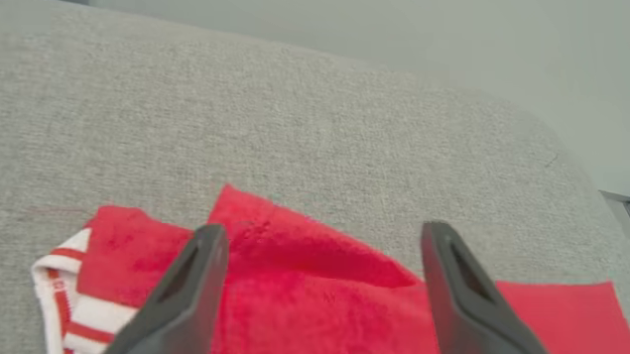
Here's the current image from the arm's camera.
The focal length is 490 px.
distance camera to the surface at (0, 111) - 8.0 inches.
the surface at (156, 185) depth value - 8.1 inches.
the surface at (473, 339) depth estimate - 3.2 inches.
